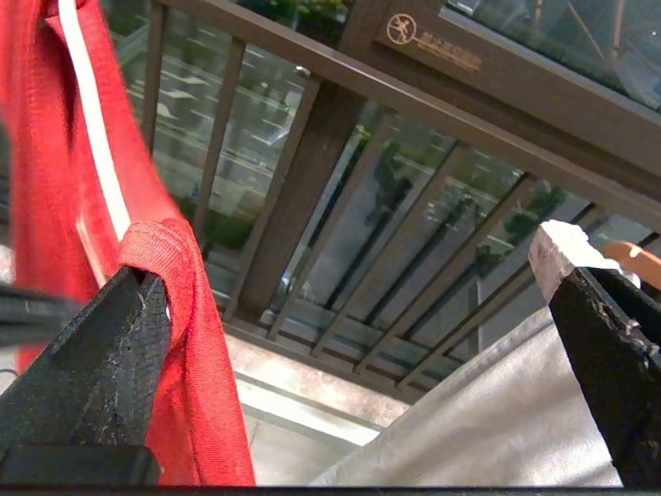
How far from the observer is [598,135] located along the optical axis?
657 millimetres

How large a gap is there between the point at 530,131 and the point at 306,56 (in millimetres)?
353

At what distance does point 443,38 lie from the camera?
2.003ft

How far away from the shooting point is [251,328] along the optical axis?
3.962 feet

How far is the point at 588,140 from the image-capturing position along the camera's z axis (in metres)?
0.664

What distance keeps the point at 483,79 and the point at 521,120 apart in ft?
0.290

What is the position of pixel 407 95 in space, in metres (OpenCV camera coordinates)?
(0.111, -0.222, 0.647)

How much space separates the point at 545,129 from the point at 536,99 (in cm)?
5.0

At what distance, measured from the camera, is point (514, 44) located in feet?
1.996

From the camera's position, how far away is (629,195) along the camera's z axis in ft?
2.260

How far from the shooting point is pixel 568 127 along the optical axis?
2.157 ft

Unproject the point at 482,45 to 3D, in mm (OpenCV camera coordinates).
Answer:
(208, -277, 608)

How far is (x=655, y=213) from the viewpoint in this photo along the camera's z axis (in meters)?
0.690

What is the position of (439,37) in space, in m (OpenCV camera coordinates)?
(0.150, -0.290, 0.611)

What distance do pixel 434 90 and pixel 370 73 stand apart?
10.0 centimetres

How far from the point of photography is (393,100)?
65.3 centimetres
